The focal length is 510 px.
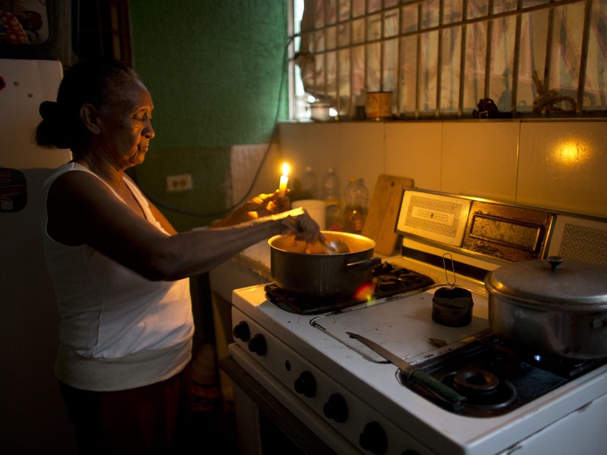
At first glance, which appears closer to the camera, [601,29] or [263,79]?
[601,29]

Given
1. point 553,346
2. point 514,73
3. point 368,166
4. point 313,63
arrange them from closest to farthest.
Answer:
1. point 553,346
2. point 514,73
3. point 368,166
4. point 313,63

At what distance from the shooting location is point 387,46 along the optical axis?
2153mm

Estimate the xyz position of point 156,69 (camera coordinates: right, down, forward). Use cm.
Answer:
(-68, -73, 239)

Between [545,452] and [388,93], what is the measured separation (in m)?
1.51

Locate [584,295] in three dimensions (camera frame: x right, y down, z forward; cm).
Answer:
(54, 13, 94)

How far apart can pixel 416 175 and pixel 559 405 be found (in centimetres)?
117

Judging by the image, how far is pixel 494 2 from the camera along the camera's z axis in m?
1.68

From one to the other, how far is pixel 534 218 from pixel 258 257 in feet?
3.26

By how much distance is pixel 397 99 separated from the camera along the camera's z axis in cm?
213

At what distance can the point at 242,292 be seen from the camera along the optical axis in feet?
4.99

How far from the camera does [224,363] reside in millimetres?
1545

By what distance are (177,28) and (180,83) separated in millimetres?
248

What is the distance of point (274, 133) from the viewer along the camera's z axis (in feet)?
9.15

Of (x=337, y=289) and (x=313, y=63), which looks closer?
(x=337, y=289)

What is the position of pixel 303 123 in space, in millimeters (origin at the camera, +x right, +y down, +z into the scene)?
(1, -520, 2553)

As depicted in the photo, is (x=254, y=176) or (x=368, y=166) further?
(x=254, y=176)

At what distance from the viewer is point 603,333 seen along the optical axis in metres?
0.95

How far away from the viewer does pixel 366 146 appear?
2.16 metres

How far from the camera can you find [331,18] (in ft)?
8.05

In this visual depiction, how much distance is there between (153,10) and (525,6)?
5.26 feet

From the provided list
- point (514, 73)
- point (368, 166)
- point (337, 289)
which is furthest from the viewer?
point (368, 166)

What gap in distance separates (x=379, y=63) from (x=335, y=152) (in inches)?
17.2
